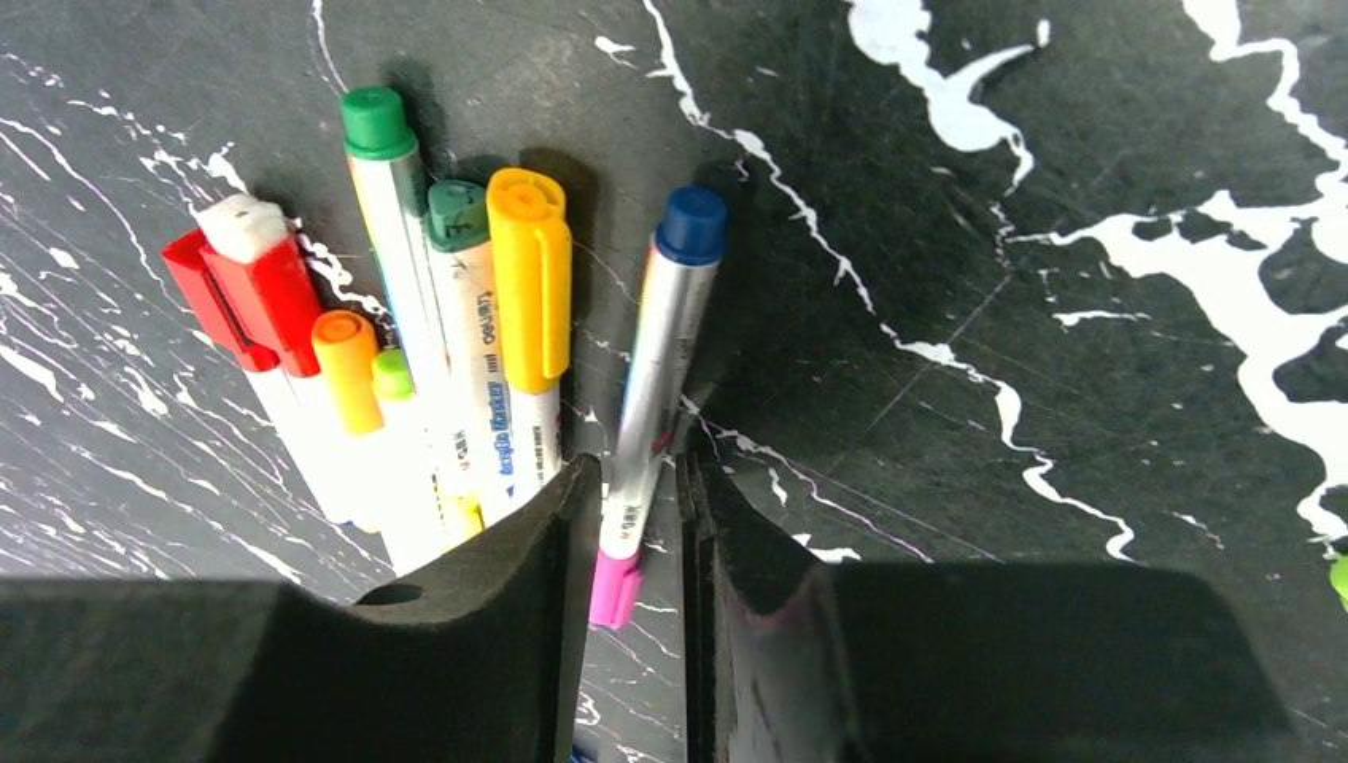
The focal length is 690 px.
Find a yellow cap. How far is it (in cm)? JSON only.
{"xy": [530, 271], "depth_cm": 10.9}
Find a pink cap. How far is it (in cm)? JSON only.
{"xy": [612, 588], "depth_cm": 18.0}
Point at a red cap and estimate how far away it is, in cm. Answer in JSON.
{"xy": [255, 294], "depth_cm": 13.3}
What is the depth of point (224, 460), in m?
0.23
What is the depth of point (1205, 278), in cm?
9.0
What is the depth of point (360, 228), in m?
0.13
